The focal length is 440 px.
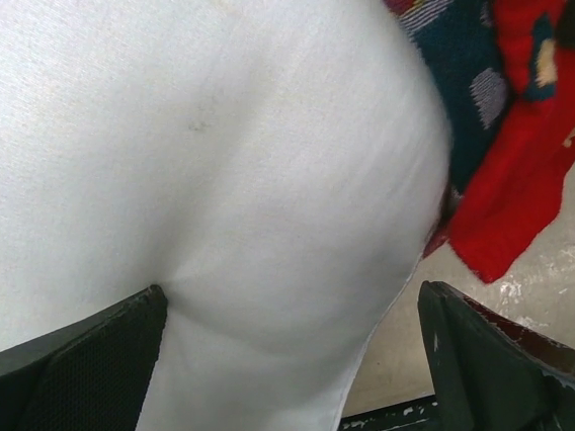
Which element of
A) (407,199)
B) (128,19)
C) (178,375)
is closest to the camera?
(128,19)

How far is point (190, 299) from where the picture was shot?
0.152m

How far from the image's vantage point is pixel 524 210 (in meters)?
0.159

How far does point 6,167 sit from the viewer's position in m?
0.130

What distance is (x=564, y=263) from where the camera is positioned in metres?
0.251

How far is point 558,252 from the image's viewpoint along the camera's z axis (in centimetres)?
25.1

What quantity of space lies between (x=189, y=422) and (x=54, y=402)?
0.103 metres

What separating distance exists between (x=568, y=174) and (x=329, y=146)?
0.194 metres

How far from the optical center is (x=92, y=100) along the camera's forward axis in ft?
0.411

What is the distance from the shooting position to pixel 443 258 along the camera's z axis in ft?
0.862

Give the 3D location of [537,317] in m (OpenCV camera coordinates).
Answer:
(0.154, 0.063, 0.256)

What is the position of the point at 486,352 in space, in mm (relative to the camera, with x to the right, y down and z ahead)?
(43, 30, 90)

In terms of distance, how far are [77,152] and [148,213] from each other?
0.026 m

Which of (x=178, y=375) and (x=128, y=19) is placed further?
(x=178, y=375)

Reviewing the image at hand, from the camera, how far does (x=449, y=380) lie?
0.376ft

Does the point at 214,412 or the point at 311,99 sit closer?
the point at 311,99

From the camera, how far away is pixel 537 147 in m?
0.136

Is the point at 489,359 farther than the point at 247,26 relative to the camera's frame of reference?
No

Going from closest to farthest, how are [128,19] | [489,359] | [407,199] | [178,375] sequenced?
[489,359] < [128,19] < [407,199] < [178,375]

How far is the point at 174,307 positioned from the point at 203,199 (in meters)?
0.041

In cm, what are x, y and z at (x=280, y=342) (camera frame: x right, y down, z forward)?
(-0.2, 4.7, 16.3)

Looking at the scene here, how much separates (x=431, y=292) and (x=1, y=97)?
13.6 centimetres

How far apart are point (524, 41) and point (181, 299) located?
13.4cm
